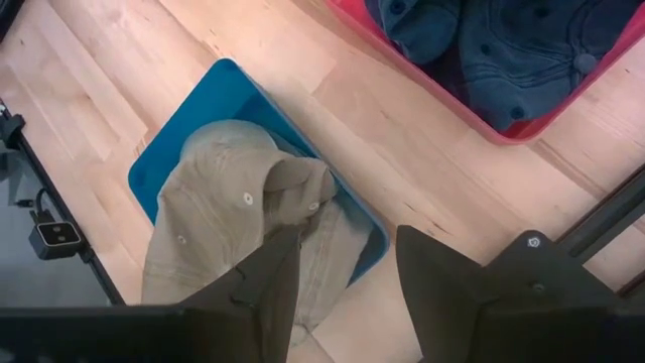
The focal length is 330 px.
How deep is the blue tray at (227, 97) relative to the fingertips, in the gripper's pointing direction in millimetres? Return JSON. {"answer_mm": 274}
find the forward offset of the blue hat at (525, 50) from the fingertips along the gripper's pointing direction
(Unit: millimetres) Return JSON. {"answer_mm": 188}
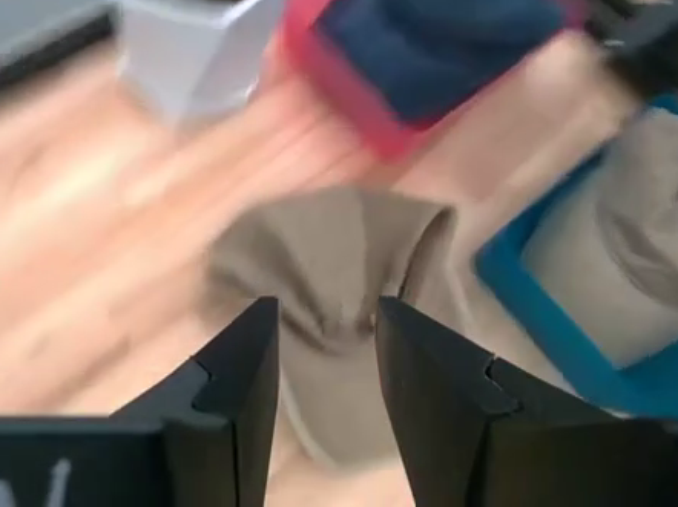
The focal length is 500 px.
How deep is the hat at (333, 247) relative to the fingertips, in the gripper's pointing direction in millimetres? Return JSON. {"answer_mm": 275}
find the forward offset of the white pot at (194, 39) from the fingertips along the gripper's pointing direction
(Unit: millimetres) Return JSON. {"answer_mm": 275}
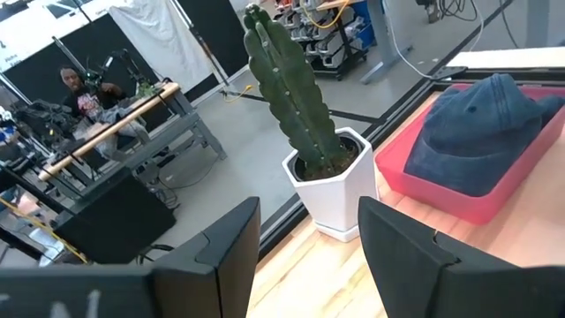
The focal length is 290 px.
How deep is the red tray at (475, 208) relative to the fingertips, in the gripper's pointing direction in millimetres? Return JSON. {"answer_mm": 239}
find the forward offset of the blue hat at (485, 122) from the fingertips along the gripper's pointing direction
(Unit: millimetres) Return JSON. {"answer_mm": 284}
